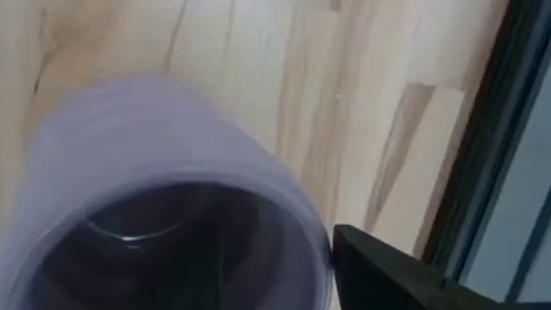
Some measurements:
The depth offset of the point at [546, 214] relative to the point at [79, 185] is one hundred fifty-four centimetres.
In the real scene, the point at [310, 115] and the point at [234, 31] are separated by six centimetres, point to point.
Measured point to point, the point at [546, 214] and the point at [268, 49] are one hundred seventy-four centimetres apart.
The distance between the lens and the point at [345, 145] is twenty-three centimetres.
